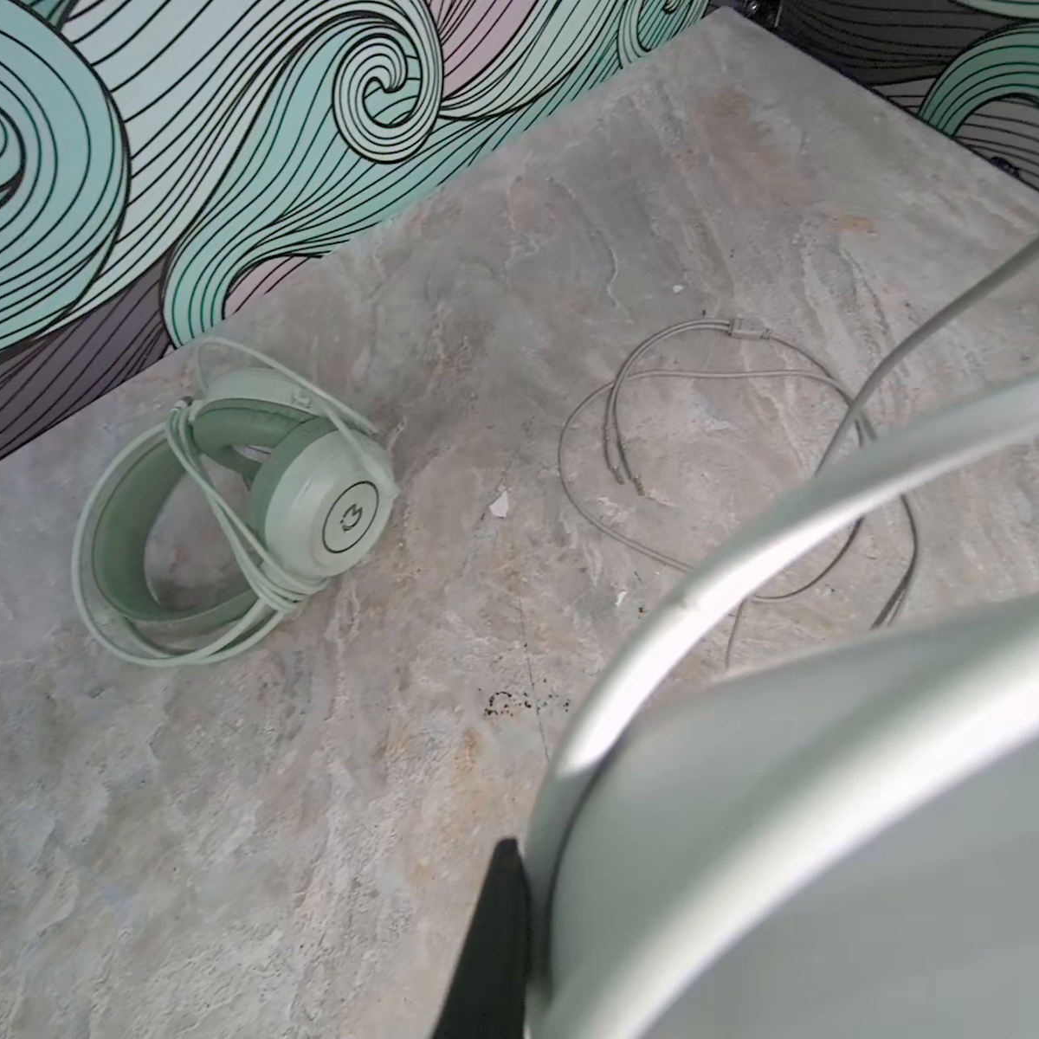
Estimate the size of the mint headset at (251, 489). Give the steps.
True size ≈ 23.7 cm
Edges: (130, 661), (322, 390)
Size in the image = √((322 - 130)² + (661 - 390)²) = 332 px
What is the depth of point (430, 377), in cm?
50.3
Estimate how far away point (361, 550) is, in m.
0.427
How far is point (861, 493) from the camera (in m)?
0.069
